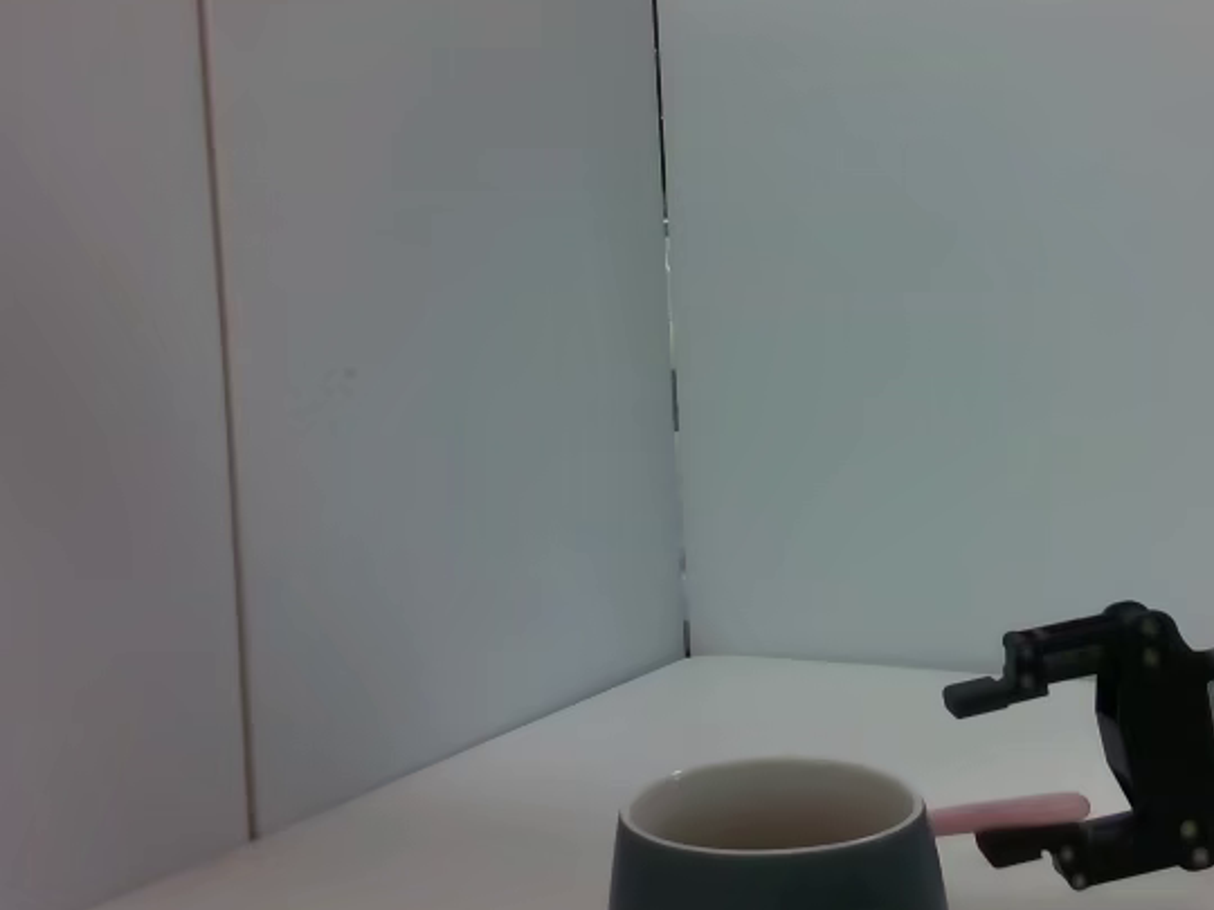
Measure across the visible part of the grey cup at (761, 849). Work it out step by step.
True size ≈ 7.5 cm
Endpoints: (614, 849), (934, 849)
Apparent size = 934 - 614 = 320 px
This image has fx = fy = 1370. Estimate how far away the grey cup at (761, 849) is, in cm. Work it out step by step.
Depth = focal length × true size / apparent size = 1370 × 7.5 / 320 = 32.1 cm
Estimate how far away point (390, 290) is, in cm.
71.3
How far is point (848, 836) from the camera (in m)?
0.36
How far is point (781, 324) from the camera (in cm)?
91.9
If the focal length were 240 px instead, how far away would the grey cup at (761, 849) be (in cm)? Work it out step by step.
Depth = focal length × true size / apparent size = 240 × 7.5 / 320 = 5.6 cm
